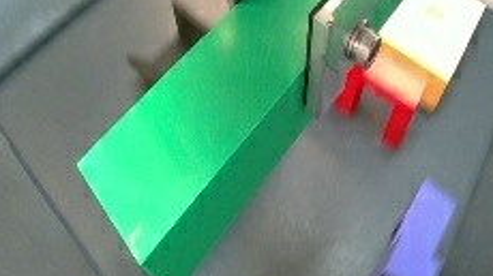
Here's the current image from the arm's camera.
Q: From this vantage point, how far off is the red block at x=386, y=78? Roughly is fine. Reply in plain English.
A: The red block at x=386, y=78 sits about 14 inches away.
